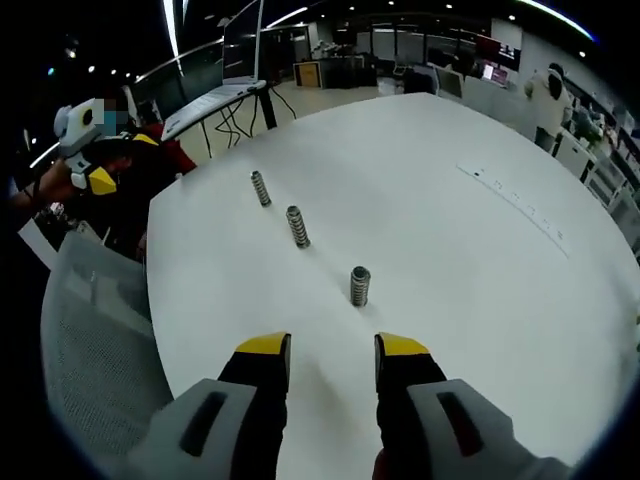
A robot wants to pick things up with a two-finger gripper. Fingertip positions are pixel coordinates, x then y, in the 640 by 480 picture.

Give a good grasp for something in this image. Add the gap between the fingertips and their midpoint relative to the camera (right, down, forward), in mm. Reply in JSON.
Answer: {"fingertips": [[291, 240], [306, 219]], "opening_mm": 34, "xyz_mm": [-32, -17, 234]}

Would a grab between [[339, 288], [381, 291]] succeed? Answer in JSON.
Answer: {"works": true}

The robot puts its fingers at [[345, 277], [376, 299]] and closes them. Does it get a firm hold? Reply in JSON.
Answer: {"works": true}

